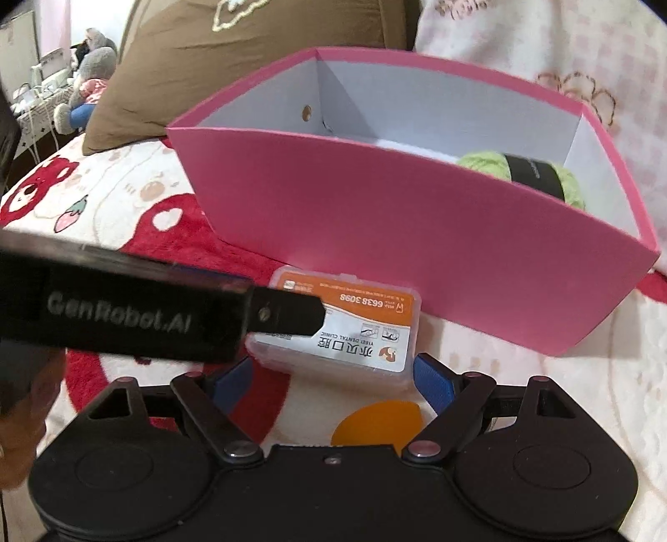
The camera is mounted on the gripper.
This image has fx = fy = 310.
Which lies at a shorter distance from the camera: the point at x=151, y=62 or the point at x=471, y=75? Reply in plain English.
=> Going with the point at x=471, y=75.
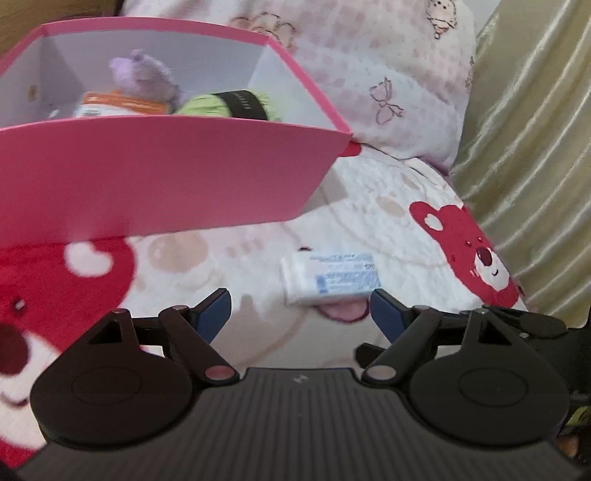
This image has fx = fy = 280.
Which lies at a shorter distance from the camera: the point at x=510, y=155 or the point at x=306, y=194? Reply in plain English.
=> Going with the point at x=306, y=194.
